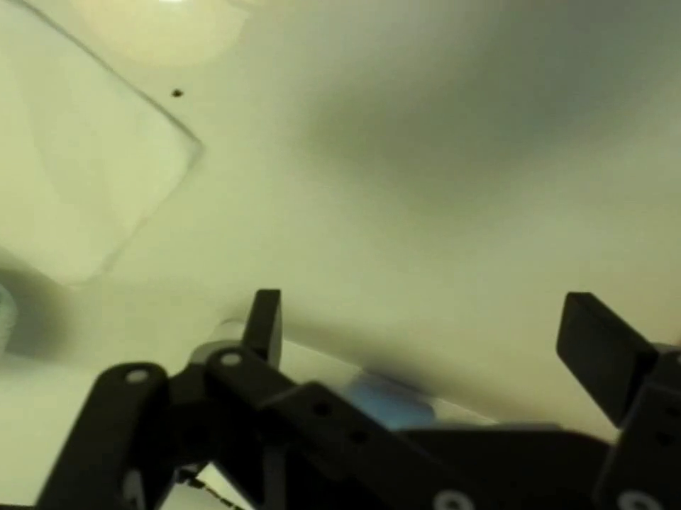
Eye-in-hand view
- Quick one: depth of pixel column 312, row 45? Use cm. A rough figure will do. Just the number.
= 25
- Quick one: depth of pixel column 93, row 49? Use cm. A rough figure will do. Just the number.
= 24
- Quick one: depth of pixel column 119, row 190? Use cm. A rough figure will do. Just the number.
= 28
- Quick one: depth of pixel column 351, row 298? Use cm. A rough figure will do. Just the number.
= 33
- Quick one: depth of pixel column 582, row 448? Use cm. A rough figure will do. Just the number.
= 9
